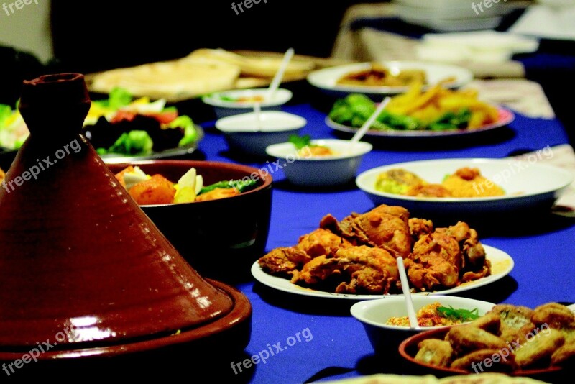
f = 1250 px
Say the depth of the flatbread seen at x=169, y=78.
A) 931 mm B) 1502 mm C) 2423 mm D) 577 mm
C
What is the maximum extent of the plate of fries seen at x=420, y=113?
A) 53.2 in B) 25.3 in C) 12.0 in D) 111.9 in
C
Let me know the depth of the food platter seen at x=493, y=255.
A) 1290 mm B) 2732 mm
A
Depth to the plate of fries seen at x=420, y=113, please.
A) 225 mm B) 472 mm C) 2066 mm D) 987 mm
C
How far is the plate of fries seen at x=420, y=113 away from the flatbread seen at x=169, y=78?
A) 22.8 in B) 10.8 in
A
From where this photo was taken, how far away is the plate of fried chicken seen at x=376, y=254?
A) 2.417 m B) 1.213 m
B
